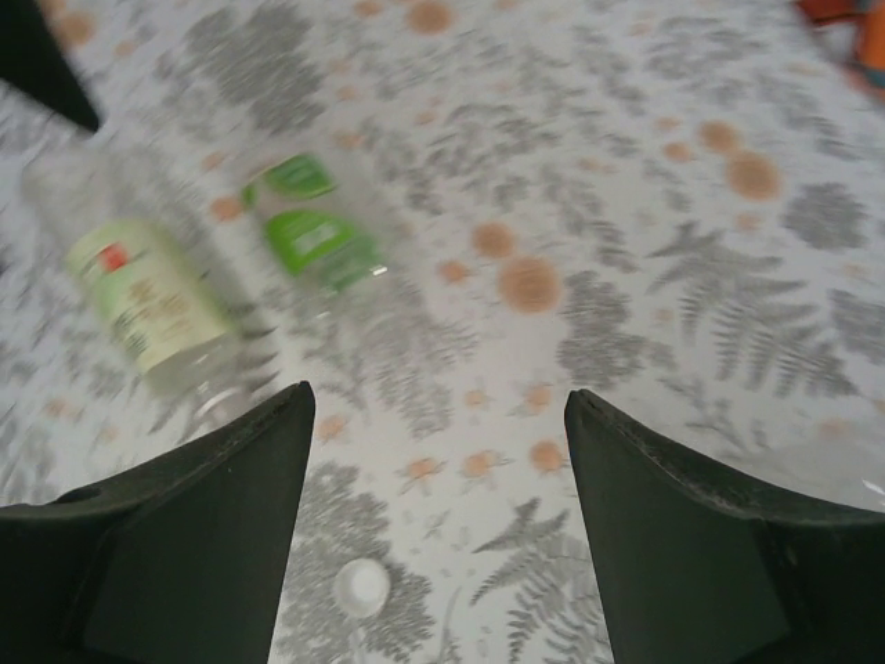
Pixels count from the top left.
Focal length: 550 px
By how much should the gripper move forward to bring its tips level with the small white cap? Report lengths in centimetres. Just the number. 0.6
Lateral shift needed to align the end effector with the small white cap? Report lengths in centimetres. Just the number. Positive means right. -4.6
